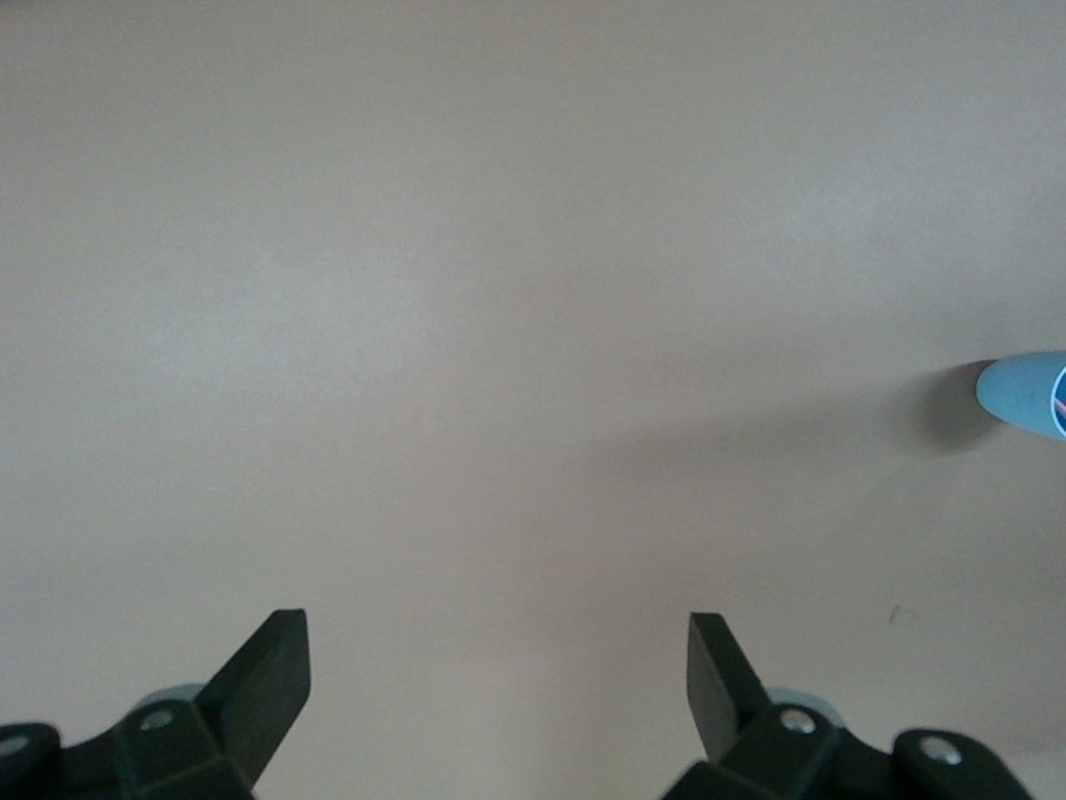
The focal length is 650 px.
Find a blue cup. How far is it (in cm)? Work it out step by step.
Location: (1020, 387)
Endpoints: (1021, 355), (1021, 427)
Size in the image = 427 − 355 = 72 px
Real size ≈ 6.5 cm
Distance from the camera = focal length × real size ÷ size in the image = 650 × 6.5 ÷ 72 = 58.7 cm
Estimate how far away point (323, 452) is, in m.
0.606
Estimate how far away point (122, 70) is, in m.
0.564
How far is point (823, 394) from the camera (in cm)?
60.9
